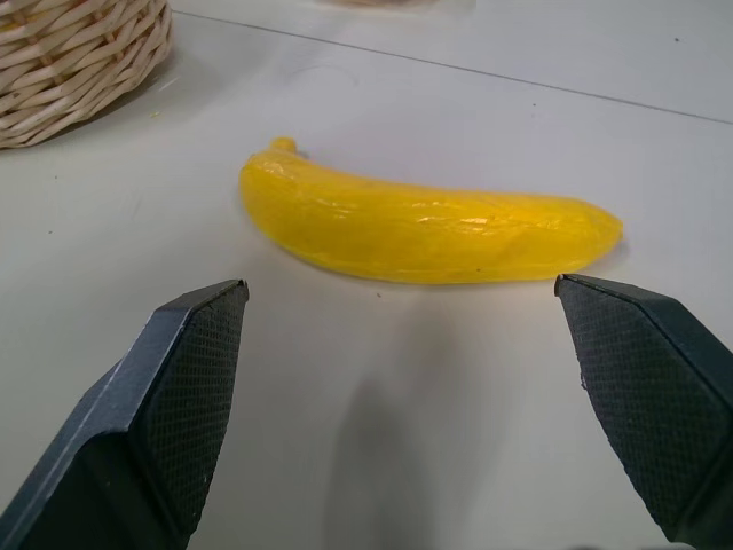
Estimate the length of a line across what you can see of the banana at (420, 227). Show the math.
Physical size ~ 12.8 cm
Edges: (240, 189), (588, 264)
Size in pixels = sqrt((588 - 240)**2 + (264 - 189)**2) = 356 px
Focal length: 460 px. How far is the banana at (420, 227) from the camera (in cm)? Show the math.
Depth = focal length * physical size / size in pixels = 460 * 12.8 / 356 = 16.5 cm
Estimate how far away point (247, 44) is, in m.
0.28
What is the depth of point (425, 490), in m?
0.12
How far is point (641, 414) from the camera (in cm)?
7.2
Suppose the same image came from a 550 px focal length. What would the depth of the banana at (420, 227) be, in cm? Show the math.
Depth = focal length * physical size / size in pixels = 550 * 12.8 / 356 = 19.8 cm
